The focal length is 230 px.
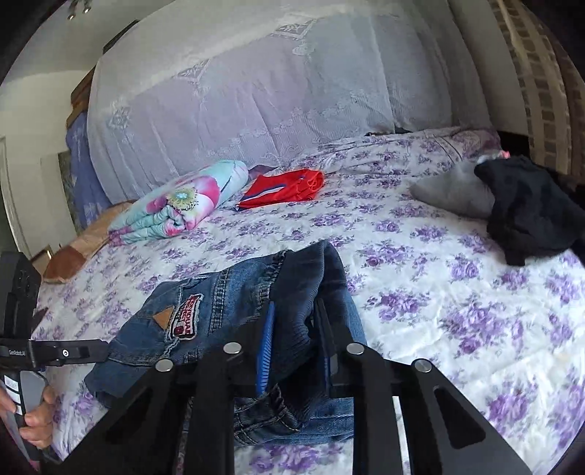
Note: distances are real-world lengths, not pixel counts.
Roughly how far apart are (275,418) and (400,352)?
112 millimetres

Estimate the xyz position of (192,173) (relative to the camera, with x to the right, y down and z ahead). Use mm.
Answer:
(-369, -275, 730)

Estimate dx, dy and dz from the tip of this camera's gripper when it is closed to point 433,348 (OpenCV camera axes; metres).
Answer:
(0.111, 0.043, 0.013)

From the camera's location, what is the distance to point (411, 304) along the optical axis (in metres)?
0.191

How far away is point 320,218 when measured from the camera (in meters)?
0.428

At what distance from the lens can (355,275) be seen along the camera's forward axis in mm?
252

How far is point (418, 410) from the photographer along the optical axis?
4.6 cm

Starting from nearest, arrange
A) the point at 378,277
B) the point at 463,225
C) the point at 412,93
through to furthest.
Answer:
1. the point at 378,277
2. the point at 463,225
3. the point at 412,93

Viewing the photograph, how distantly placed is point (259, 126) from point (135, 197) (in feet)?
2.437

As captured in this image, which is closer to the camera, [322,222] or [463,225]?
[463,225]

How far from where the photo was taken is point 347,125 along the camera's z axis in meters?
0.655

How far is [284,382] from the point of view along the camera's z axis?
3.78 inches

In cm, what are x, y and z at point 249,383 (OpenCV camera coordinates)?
(-1.4, 4.2, 6.1)

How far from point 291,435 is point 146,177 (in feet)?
3.755

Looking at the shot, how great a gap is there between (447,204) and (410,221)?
0.100 meters

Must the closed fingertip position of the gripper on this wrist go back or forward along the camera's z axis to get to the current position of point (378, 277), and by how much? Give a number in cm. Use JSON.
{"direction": "forward", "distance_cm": 11.1}

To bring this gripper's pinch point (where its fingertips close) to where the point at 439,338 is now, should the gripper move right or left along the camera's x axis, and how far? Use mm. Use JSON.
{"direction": "right", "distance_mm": 121}

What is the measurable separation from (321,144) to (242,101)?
347 mm

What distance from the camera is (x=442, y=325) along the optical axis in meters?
0.158

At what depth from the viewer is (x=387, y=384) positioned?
0.055m

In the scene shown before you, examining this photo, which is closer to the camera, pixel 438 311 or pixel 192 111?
pixel 438 311

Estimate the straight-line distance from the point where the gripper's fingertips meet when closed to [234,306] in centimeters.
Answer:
4.2

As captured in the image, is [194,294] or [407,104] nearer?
[194,294]

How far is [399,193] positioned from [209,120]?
737 mm

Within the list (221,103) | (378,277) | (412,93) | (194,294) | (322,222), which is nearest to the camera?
(194,294)

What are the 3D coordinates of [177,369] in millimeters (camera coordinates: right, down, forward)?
(-41, 43, 65)

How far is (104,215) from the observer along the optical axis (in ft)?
2.440
